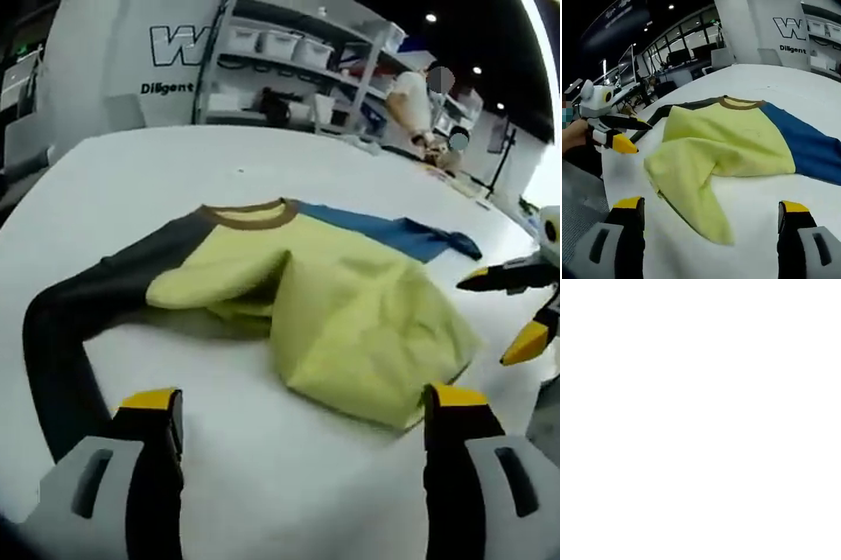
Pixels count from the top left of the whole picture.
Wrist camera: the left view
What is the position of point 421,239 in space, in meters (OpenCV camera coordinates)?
(0.238, -0.069, 0.366)

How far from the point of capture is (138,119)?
137.7 cm

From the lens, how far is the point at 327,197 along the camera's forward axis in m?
0.42

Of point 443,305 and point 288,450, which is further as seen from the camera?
point 443,305

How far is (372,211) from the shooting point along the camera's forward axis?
1.378 feet

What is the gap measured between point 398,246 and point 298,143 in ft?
2.05

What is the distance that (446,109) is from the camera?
2693mm

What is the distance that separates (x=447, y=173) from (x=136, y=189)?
216.4 centimetres

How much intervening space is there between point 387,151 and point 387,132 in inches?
5.94

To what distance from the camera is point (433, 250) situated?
1.170 feet

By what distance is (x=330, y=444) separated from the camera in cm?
13.1

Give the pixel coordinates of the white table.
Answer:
(102, 175)

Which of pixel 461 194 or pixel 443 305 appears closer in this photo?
pixel 443 305

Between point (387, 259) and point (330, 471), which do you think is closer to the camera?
point (330, 471)

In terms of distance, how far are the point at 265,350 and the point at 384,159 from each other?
111.9 cm

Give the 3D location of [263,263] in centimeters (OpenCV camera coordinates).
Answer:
(-1.1, -1.1, 15.6)

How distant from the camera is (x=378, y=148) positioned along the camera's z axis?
3.163 feet

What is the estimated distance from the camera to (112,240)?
0.23 meters

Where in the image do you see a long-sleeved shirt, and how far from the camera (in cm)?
(358, 303), 22.6 cm
